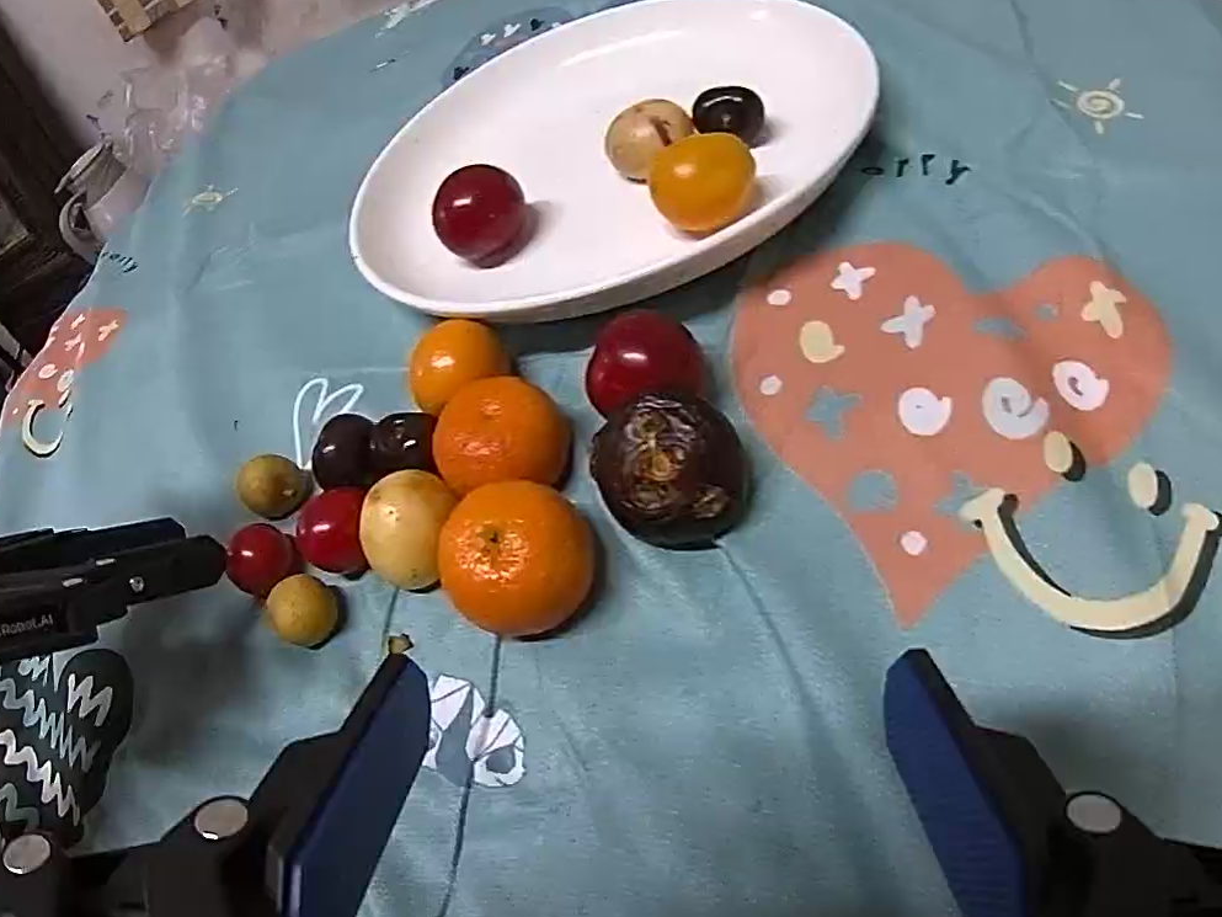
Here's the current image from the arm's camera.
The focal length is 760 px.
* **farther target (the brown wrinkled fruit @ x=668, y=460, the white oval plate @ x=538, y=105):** white oval plate
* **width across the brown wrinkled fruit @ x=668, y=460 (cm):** 4.2
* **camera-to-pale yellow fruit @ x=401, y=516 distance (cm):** 22.7
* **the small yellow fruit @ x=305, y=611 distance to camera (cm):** 23.7
